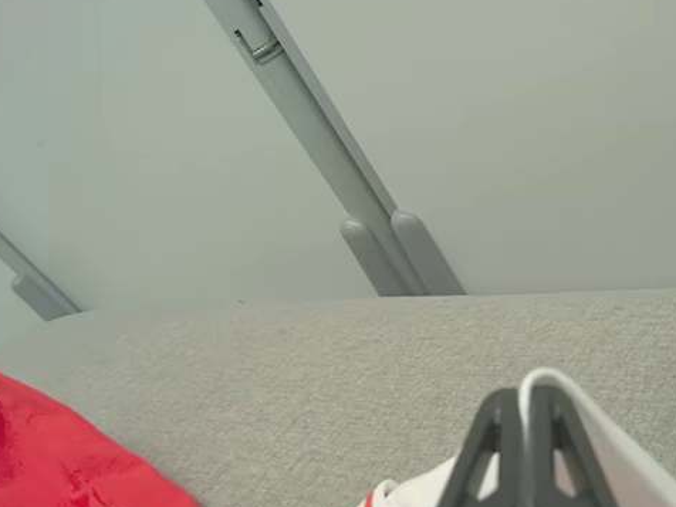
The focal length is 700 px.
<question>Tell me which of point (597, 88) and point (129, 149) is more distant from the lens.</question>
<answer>Point (129, 149).</answer>
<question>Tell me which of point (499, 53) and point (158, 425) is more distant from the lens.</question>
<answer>Point (499, 53).</answer>
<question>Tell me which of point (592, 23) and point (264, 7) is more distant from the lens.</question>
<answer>Point (264, 7).</answer>
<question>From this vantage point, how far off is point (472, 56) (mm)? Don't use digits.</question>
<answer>Five hundred forty-five millimetres.</answer>
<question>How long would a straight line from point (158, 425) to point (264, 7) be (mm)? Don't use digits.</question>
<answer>Four hundred twenty millimetres.</answer>
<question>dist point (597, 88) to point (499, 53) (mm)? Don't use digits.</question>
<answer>Seventy-nine millimetres.</answer>
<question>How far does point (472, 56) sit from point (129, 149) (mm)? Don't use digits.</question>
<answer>Five hundred twenty-five millimetres.</answer>
